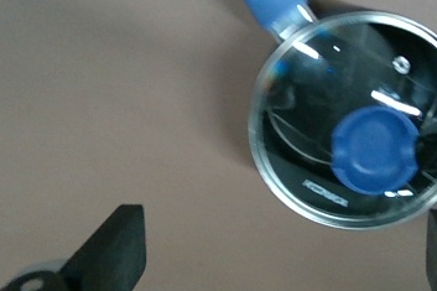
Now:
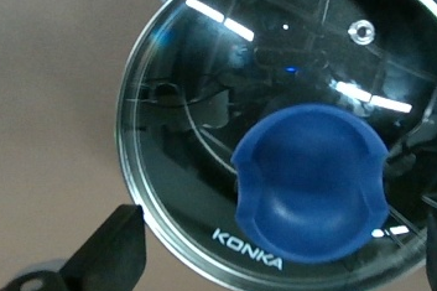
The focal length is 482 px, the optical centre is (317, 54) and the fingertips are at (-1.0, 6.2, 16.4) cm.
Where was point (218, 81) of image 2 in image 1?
[312, 92]
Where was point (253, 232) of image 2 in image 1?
[341, 176]
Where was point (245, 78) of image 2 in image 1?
[330, 91]
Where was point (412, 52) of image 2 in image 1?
[428, 76]
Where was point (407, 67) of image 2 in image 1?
[425, 85]
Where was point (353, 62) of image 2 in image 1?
[395, 82]
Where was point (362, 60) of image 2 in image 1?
[400, 81]
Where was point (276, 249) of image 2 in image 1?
[353, 186]
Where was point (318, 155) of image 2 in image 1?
[379, 134]
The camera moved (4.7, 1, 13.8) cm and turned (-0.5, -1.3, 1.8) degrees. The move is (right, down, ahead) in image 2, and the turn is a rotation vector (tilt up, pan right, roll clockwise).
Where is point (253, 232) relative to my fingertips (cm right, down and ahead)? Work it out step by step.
Match in image 1: (341, 176)
Lens distortion: small
Corrected for the turn = (341, 176) rotated by (0.5, 1.3, -1.8) degrees = (356, 171)
Shift in x = 356 - 253 = 103 px
Pixels from centre = 356 - 317 = 39 px
Depth = (focal length × move right - pixels from centre × move ahead) / shift = (482 × 4.7 - 39 × 13.8) / 103 = (2265.4 - 538.2) / 103 = 1727.2 / 103 = 16.8 cm
Right of the camera = (x - centre x) × depth / focal length = (253 - 317) × 16.8 / 482 = -2.2 cm
Down from the camera = (y - centre y) × depth / focal length = (232 - 54) × 16.8 / 482 = 6.2 cm
From the fingertips = (right, down, depth) - fingertips = (-2.2, 6.2, 16.8) - (-1.0, 6.2, 16.4) = (-1.2, 0.0, 0.4) cm
Would closing now pinch that exact spot? yes
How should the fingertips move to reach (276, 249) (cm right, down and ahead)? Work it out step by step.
Match in image 1: (353, 186)
Lens distortion: small
Corrected for the turn = (353, 186) rotated by (0.5, 1.3, -1.8) degrees = (368, 180)
Shift in x = 368 - 276 = 92 px
Pixels from centre = 368 - 317 = 51 px
Depth = (focal length × move right - pixels from centre × move ahead) / shift = (482 × 4.7 - 51 × 13.8) / 92 = (2265.4 - 703.8) / 92 = 1561.6 / 92 = 17.0 cm
Right of the camera = (x - centre x) × depth / focal length = (276 - 317) × 17.0 / 482 = -1.4 cm
Down from the camera = (y - centre y) × depth / focal length = (249 - 54) × 17.0 / 482 = 6.9 cm
From the fingertips = (right, down, depth) - fingertips = (-1.4, 6.9, 17.0) - (-1.0, 6.2, 16.4) = (-0.4, 0.7, 0.6) cm
Would closing now pinch that exact spot? maybe
